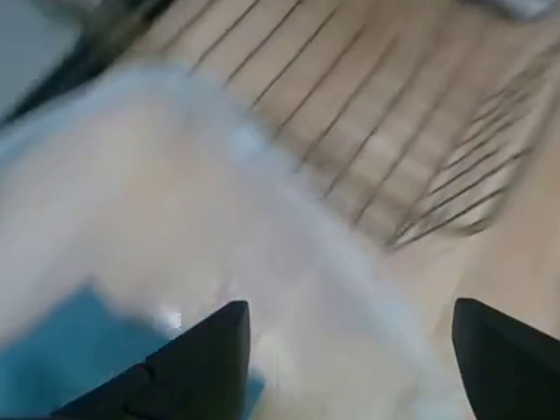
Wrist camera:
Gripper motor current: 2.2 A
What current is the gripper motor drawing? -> The gripper motor is drawing 2.2 A.
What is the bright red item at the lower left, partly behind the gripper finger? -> The item there is blue, not red, and it looks like a flat piece of material.
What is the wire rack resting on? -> A light brown, wood-like surface
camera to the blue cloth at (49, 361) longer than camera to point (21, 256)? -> Nope.
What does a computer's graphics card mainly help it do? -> It mainly helps the computer render images and video for display.
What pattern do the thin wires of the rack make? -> Parallel lines
